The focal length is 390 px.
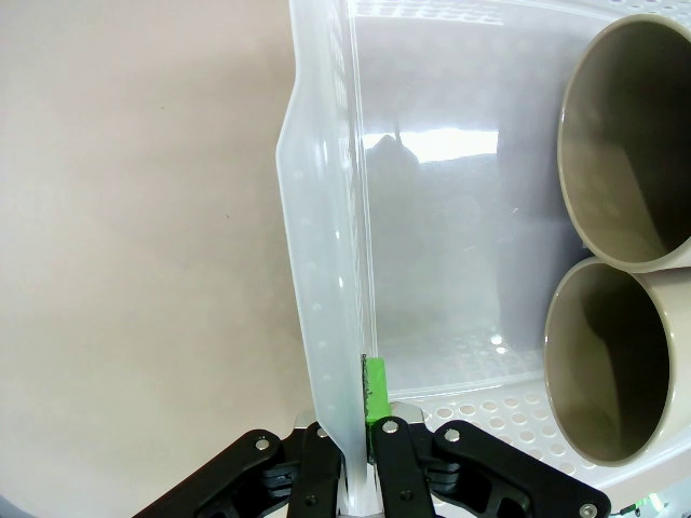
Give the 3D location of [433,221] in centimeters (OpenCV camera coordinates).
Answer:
(4.3, -2.0, 16.9)

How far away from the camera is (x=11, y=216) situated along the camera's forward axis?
0.14 m

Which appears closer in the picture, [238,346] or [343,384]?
[343,384]

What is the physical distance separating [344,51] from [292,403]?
16.9cm

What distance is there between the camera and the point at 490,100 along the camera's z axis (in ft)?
0.48

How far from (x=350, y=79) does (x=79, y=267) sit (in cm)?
14.8

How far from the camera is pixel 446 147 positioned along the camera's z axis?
0.15 meters

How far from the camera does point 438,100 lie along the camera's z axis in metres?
0.15

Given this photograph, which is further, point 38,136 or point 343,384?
point 38,136

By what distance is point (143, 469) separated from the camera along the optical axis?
20.7 cm

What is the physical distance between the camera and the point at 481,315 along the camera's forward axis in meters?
0.19

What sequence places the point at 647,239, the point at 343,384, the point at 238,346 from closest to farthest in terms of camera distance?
the point at 343,384 → the point at 647,239 → the point at 238,346

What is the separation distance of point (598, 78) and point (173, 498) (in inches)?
8.22

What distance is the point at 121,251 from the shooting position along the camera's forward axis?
6.23 inches

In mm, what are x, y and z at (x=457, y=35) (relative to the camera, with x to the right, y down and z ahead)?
(50, -96, 137)

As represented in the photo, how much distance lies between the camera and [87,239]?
15.4cm

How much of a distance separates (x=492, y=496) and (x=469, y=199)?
0.12 meters

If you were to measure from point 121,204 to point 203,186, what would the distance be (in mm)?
39

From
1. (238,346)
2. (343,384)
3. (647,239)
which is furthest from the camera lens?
(238,346)

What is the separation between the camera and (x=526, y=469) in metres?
0.07

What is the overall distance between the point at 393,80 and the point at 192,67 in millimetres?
82

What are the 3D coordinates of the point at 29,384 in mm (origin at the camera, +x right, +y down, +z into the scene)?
(-187, 71, 178)

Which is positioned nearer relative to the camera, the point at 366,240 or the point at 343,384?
the point at 343,384
